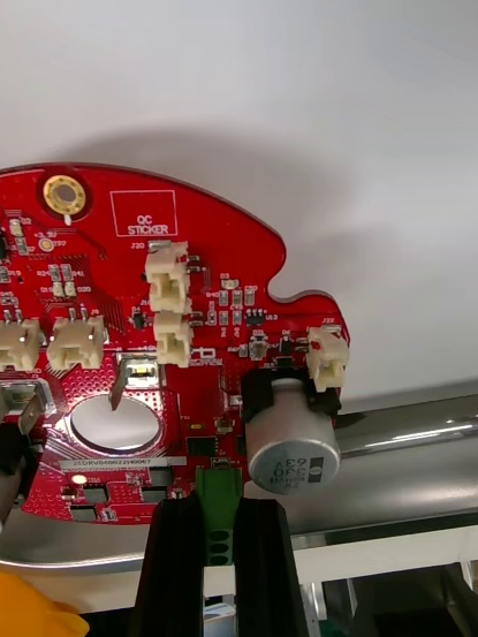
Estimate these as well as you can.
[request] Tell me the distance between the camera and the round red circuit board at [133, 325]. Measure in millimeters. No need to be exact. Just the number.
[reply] 96
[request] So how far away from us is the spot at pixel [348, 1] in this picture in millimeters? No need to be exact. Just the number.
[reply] 71
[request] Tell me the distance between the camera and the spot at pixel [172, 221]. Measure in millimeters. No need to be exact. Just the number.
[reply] 85
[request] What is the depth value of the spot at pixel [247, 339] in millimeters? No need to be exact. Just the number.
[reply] 101
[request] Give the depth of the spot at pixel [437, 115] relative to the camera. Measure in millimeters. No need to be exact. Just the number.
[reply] 85
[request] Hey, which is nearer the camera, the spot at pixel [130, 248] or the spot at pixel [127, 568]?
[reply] spot at pixel [130, 248]
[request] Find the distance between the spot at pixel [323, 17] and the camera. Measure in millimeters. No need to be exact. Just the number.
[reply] 73
